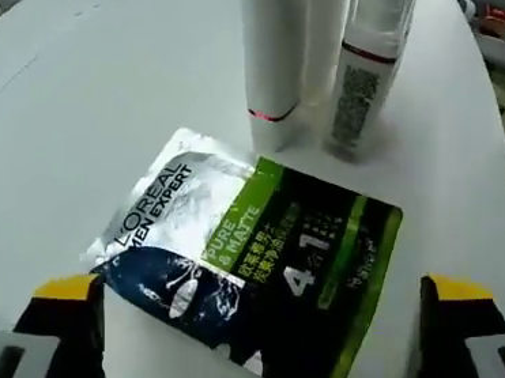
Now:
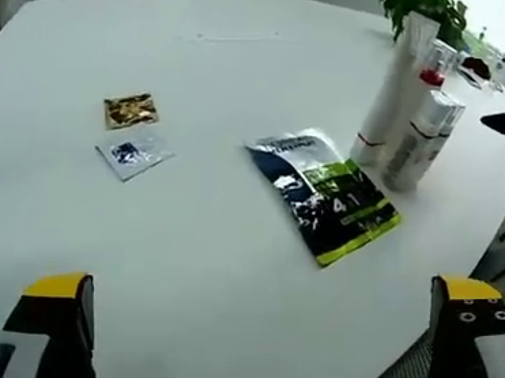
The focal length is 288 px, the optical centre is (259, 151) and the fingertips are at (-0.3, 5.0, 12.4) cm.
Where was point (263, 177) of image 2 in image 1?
[144, 316]
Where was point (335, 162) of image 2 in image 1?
[243, 182]
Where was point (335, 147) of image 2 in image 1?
[226, 151]
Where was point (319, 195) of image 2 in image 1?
[253, 285]
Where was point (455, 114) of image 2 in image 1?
out of view
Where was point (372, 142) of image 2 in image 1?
[280, 112]
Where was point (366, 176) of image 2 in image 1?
[304, 173]
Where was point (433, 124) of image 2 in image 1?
[393, 29]
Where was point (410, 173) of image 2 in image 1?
[375, 125]
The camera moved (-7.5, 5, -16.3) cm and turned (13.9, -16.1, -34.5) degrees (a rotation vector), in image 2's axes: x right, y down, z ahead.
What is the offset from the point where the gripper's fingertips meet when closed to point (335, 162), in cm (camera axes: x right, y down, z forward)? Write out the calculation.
In image 1: (243, 182)
Lens distortion: small
Corrected for the turn = (243, 182) rotated by (-13.9, 16.1, 34.5) degrees = (284, 262)
Shift in y = 262 − 162 = 100 px
Pixels from centre = 262 − 151 = 111 px
Depth = (focal length × move down − pixels from centre × move ahead) ÷ shift = (288 × 5 − 111 × (-16.3)) ÷ 100 = (1440 − (-1809.3)) ÷ 100 = 3249.3 ÷ 100 = 32.5 cm
Right of the camera = (x − centre x) × depth ÷ focal length = (335 − 259) × 32.5 ÷ 288 = 8.6 cm
Down from the camera = (y − centre y) × depth ÷ focal length = (162 − 151) × 32.5 ÷ 288 = 1.2 cm
From the fingertips = (right, down, depth) − fingertips = (8.6, 1.2, 32.5) − (-0.3, 5.0, 12.4) = (8.9, -3.8, 20.1) cm
If I closed now, would that point be between the fingertips? no
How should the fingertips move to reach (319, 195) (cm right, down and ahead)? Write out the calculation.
In image 1: (253, 285)
Lens distortion: large, but it mostly cancels out here
Corrected for the turn = (253, 285) rotated by (-13.9, 16.1, 34.5) degrees = (226, 370)
Shift in y = 370 − 195 = 175 px
Pixels from centre = 370 − 151 = 219 px
Depth = (focal length × move down − pixels from centre × move ahead) ÷ shift = (288 × 5 − 219 × (-16.3)) ÷ 175 = (1440 − (-3569.7)) ÷ 175 = 5009.7 ÷ 175 = 28.6 cm
Right of the camera = (x − centre x) × depth ÷ focal length = (319 − 259) × 28.6 ÷ 288 = 6.0 cm
Down from the camera = (y − centre y) × depth ÷ focal length = (195 − 151) × 28.6 ÷ 288 = 4.4 cm
From the fingertips = (right, down, depth) − fingertips = (6.0, 4.4, 28.6) − (-0.3, 5.0, 12.4) = (6.3, -0.6, 16.2) cm
If I closed now, would that point be between the fingertips? no
